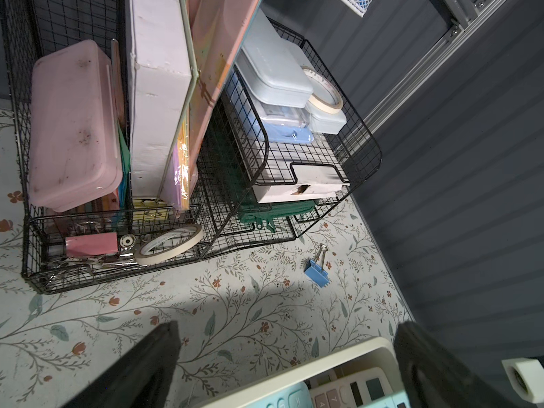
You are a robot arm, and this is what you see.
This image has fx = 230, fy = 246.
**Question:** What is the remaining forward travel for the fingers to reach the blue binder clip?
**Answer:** Something like 300 mm.

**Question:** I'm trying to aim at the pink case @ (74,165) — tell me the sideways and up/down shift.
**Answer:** You'd go 216 mm left and 15 mm up.

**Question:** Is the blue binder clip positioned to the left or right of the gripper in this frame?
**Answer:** Right for the blue binder clip.

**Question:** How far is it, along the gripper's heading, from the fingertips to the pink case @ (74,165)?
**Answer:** Around 165 mm forward.

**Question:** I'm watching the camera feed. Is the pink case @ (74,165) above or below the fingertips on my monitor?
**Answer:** The pink case @ (74,165) appears above the fingertips in the camera image.

